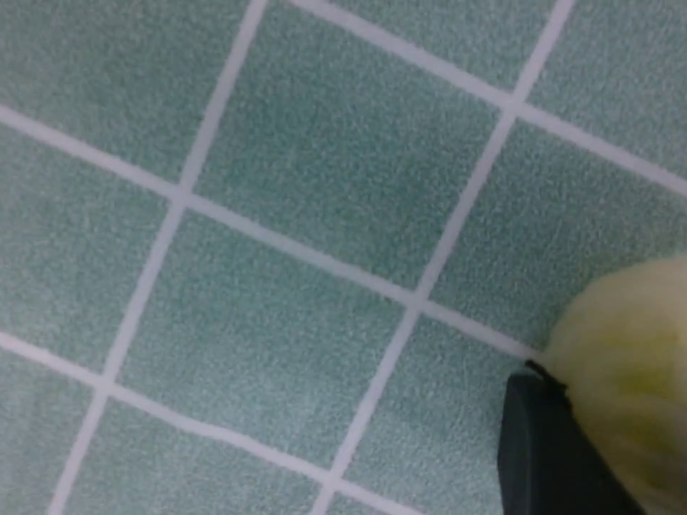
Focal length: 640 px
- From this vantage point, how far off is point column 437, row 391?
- 131 mm
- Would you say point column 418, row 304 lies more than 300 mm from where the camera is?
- No
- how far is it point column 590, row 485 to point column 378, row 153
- 68 mm
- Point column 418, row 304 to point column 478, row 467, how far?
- 37 mm
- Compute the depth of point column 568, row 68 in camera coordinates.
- 120 mm
